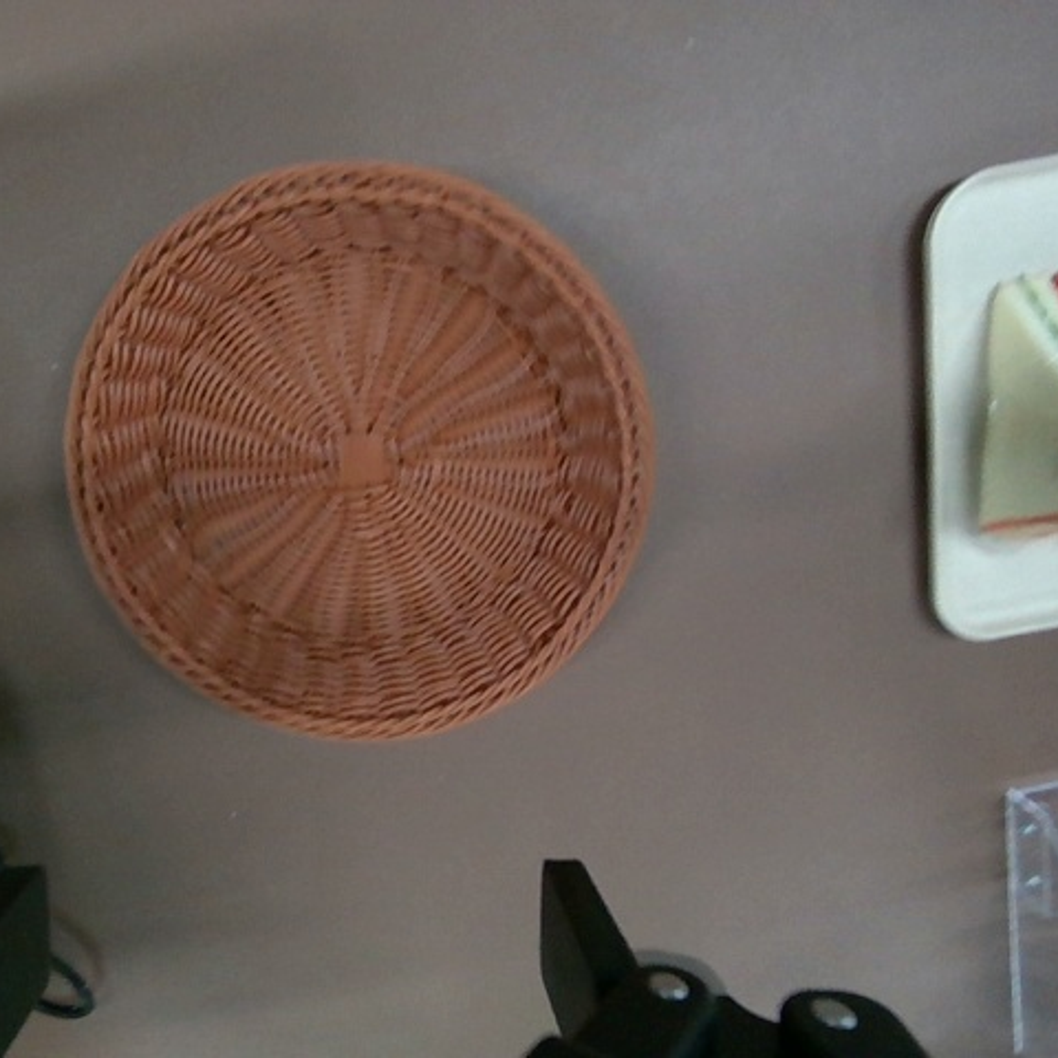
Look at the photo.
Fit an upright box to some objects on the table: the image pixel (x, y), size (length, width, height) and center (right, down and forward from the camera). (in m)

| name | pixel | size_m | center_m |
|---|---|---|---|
| brown wicker basket | [364, 450] | [0.285, 0.281, 0.058] | [-0.087, -0.032, 0.445] |

